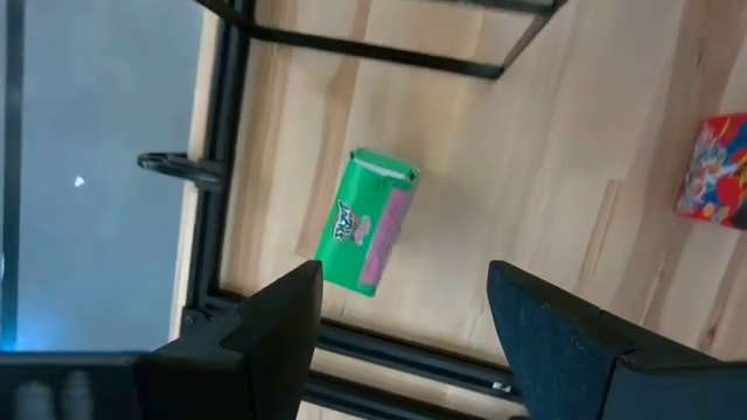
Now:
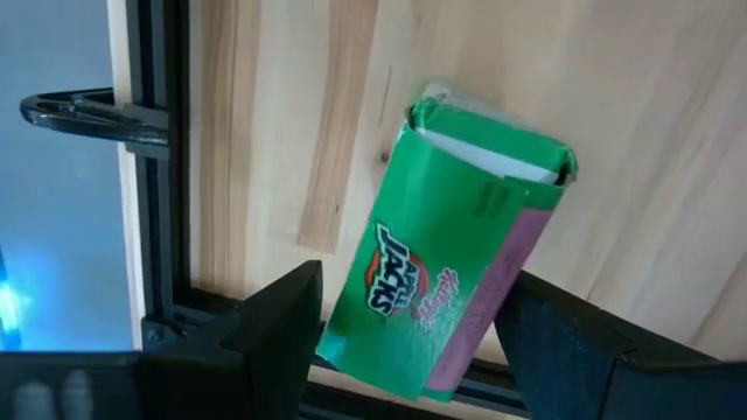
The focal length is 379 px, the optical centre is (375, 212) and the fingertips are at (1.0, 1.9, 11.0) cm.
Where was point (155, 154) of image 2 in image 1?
[211, 189]
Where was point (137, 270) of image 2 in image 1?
[183, 270]
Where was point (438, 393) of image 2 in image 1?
[367, 286]
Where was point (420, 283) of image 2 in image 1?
[354, 222]
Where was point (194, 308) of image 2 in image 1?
[222, 299]
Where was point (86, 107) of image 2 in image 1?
[174, 160]
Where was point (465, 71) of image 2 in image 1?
[400, 142]
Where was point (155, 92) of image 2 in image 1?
[216, 151]
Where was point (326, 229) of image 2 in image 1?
[314, 244]
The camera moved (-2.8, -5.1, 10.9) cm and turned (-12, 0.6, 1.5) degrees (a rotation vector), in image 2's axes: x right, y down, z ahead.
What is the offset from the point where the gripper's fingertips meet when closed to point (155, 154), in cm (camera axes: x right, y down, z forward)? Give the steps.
Match in image 1: (211, 189)
Lens distortion: small
Corrected for the turn = (211, 189) rotated by (12, -0.6, -1.5) degrees = (199, 111)
Disparity in x = 199 - 155 = 44 px
Pixels from centre = 199 - 375 = -176 px
Depth = (focal length * move right - pixels from centre * move ahead) / disparity = (379 * (-2.8) - (-176) * 10.9) / 44 = (-1061.2 - (-1918.4)) / 44 = 857.2 / 44 = 19.5 cm
Right of the camera = (x - centre x) * depth / focal length = (155 - 375) * 19.5 / 379 = -11.3 cm
Down from the camera = (y - centre y) * depth / focal length = (154 - 212) * 19.5 / 379 = -3.0 cm
From the fingertips = (right, down, depth) - fingertips = (-11.3, -3.0, 19.5) - (1.0, 1.9, 11.0) = (-12.3, -4.9, 8.5) cm
Between the fingers? no
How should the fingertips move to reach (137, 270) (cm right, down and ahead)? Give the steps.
Match in image 1: (183, 270)
Lens distortion: small
Corrected for the turn = (183, 270) rotated by (12, -0.6, -1.5) degrees = (181, 195)
Disparity in y = 195 - 270 = -75 px
Pixels from centre = 195 - 212 = -17 px
Depth = (focal length * move down - pixels from centre * move ahead) / disparity = (379 * (-5.1) - (-17) * 10.9) / (-75) = (-1932.9 - (-185.3)) / (-75) = -1747.6 / (-75) = 23.3 cm
Right of the camera ~ -14.9 cm
Down from the camera ~ 3.5 cm
From the fingertips = (right, down, depth) - fingertips = (-14.9, 3.5, 23.3) - (1.0, 1.9, 11.0) = (-15.9, 1.6, 12.3) cm
Between the fingers? no
